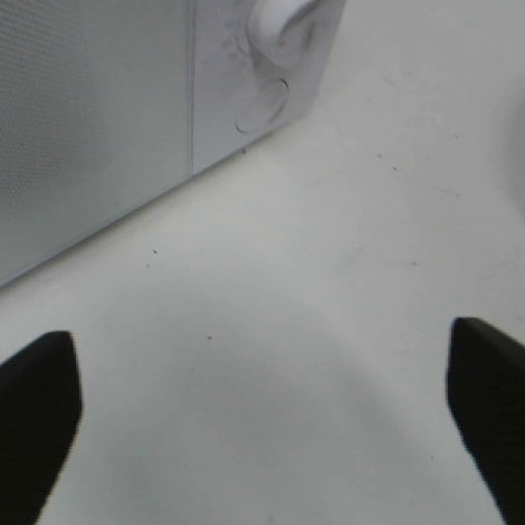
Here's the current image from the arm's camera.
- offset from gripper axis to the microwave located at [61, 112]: left by 7.4 centimetres, up by 4.5 centimetres
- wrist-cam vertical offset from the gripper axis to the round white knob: up by 7.6 centimetres
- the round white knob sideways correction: right by 0.9 centimetres
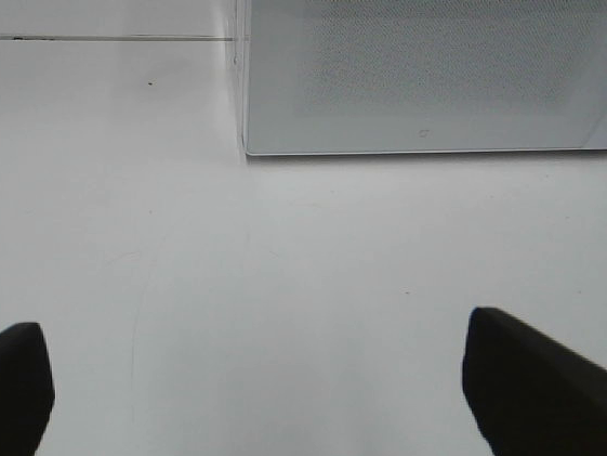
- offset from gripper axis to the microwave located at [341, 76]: right by 8.0 centimetres, up by 3.6 centimetres
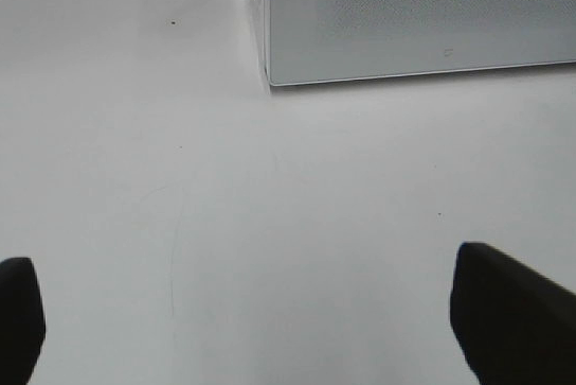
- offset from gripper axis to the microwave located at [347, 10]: right by 9.3 centimetres, up by 4.2 centimetres
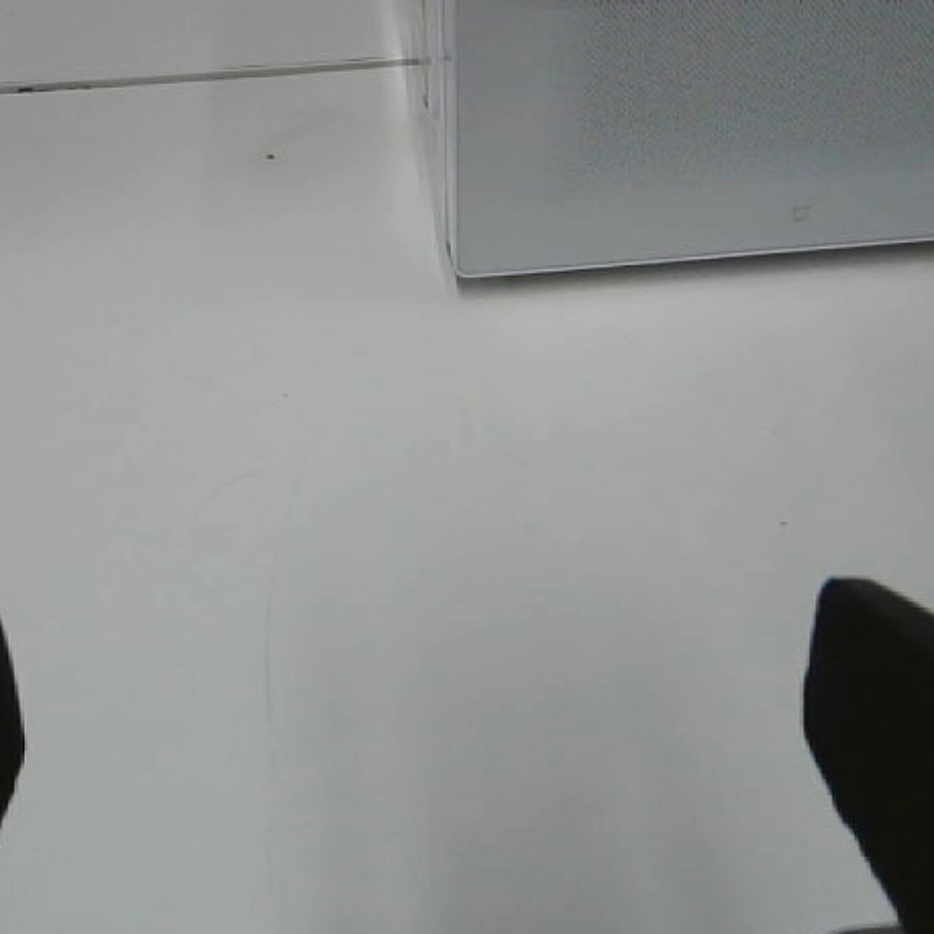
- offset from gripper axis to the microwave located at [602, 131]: right by 9.1 centimetres, up by 4.2 centimetres
